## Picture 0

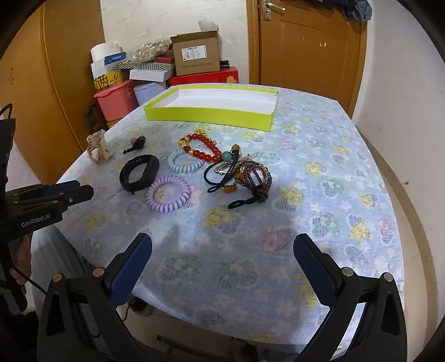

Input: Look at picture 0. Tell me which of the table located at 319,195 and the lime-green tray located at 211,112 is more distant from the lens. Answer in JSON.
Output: {"answer": "lime-green tray"}
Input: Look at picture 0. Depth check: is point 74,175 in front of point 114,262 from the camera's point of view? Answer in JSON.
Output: {"answer": false}
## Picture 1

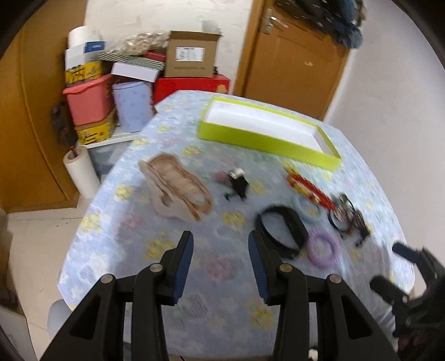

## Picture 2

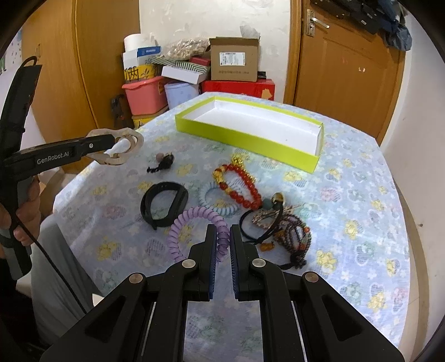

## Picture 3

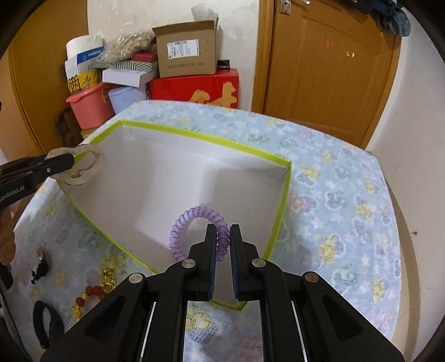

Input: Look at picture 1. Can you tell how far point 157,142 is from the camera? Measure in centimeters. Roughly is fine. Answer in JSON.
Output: {"answer_cm": 26}
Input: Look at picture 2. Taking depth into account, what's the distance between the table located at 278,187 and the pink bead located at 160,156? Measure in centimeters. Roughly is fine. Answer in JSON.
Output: {"answer_cm": 18}
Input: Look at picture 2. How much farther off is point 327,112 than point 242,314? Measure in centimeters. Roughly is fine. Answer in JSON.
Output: {"answer_cm": 77}
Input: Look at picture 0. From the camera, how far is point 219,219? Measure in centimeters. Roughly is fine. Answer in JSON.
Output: {"answer_cm": 17}
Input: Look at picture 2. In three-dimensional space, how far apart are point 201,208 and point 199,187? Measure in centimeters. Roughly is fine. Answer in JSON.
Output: {"answer_cm": 9}
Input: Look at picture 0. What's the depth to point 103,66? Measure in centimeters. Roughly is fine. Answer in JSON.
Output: {"answer_cm": 59}
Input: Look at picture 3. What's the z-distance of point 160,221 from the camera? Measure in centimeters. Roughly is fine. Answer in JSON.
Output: {"answer_cm": 16}
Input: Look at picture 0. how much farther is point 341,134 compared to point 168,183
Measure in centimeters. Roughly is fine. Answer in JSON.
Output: {"answer_cm": 6}
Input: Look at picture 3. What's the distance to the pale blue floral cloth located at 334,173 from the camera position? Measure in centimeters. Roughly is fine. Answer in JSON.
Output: {"answer_cm": 21}
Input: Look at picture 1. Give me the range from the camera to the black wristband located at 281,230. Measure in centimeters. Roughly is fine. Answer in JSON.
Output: {"answer_cm": 18}
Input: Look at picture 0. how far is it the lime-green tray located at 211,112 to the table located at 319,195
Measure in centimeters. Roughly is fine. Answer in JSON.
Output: {"answer_cm": 22}
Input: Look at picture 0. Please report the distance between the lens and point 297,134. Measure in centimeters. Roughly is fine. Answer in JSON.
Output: {"answer_cm": 27}
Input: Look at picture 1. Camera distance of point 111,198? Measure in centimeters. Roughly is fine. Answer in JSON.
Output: {"answer_cm": 18}
